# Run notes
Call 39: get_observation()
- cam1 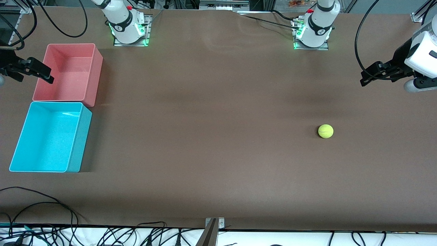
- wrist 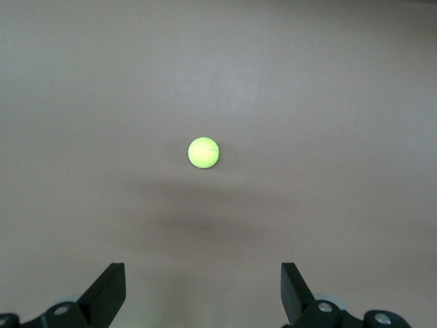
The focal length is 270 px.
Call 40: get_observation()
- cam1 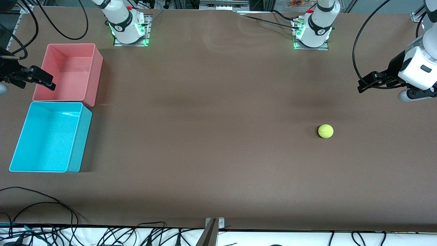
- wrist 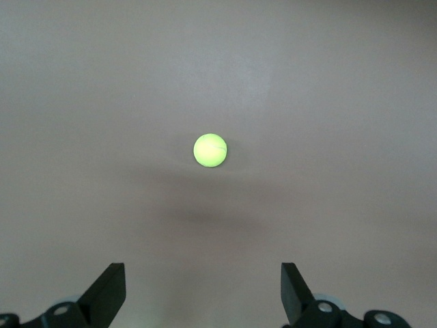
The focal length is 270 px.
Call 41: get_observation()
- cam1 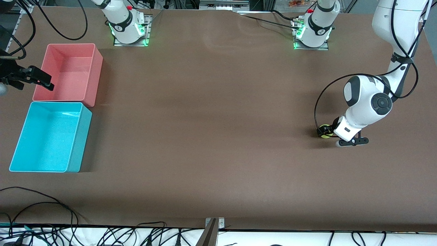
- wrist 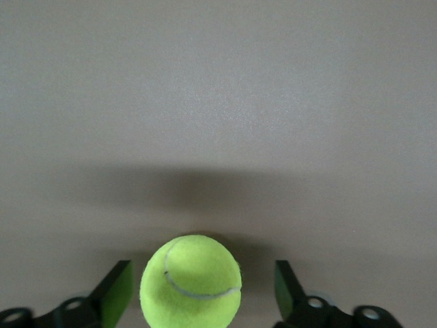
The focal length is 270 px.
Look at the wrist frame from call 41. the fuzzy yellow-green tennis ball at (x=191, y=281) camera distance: 15.0 centimetres
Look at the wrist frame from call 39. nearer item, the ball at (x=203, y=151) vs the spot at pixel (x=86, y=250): The ball at (x=203, y=151)
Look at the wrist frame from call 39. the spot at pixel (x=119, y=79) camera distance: 58.2 centimetres
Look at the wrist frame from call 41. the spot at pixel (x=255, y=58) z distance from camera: 19.3 centimetres
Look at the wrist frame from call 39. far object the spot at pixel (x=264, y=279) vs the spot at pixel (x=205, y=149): The spot at pixel (x=264, y=279)
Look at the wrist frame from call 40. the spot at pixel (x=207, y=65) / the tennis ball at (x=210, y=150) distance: 17.5 centimetres
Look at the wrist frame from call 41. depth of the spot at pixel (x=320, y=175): 20.3 centimetres
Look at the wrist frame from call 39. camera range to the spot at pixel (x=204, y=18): 56.1 centimetres
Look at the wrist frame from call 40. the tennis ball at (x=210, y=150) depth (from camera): 50.5 centimetres
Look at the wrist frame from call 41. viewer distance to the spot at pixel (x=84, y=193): 19.7 centimetres
